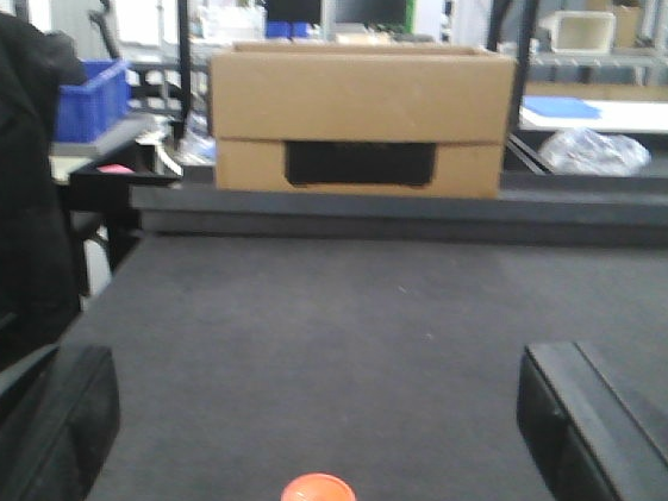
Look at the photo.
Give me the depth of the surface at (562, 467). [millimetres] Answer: 89
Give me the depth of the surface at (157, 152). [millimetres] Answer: 1435
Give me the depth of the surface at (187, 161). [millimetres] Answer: 1347
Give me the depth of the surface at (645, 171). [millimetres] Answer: 1654
